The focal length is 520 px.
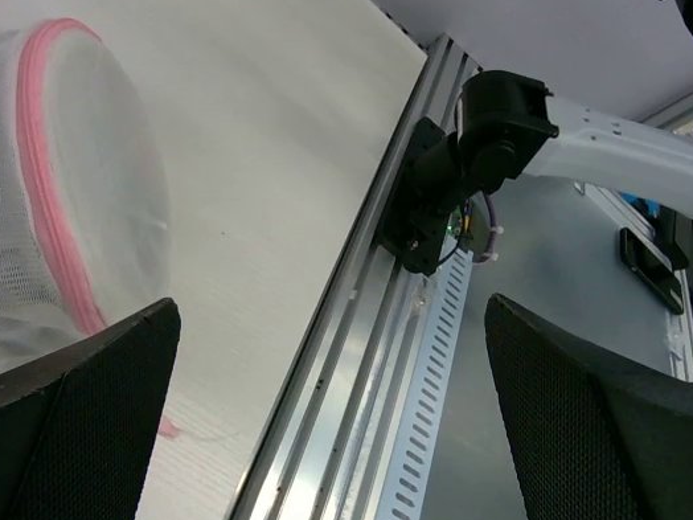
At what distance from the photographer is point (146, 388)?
12.4cm

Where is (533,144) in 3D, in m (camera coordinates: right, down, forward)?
(0.154, -0.095, 0.427)

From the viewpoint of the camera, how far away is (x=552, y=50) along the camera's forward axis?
704 mm

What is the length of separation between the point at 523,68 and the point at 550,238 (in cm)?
25.5

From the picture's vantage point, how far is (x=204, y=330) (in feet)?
1.13

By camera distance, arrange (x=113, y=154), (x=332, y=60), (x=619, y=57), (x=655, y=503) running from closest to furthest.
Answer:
(x=655, y=503)
(x=113, y=154)
(x=332, y=60)
(x=619, y=57)

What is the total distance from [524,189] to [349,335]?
1.248ft

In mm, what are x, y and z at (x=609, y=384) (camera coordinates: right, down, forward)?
(43, 20, 86)

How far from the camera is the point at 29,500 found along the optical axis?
7.8cm

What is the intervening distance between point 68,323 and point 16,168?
2.85 inches

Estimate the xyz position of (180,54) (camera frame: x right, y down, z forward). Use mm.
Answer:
(-138, -171, 422)

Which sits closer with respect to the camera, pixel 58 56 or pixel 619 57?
pixel 58 56

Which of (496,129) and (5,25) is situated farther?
(496,129)

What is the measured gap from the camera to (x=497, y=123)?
0.41 meters

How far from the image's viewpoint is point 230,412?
1.097 feet

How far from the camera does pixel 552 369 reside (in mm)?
104

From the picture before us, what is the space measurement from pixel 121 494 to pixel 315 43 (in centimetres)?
51.1

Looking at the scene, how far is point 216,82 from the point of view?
434mm

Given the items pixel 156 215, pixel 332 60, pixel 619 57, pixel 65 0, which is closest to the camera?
pixel 156 215

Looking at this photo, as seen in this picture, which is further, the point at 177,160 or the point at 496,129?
the point at 496,129

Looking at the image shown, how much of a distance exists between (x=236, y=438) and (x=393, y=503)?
0.13m

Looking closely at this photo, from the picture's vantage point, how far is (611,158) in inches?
17.37

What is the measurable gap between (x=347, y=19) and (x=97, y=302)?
489mm
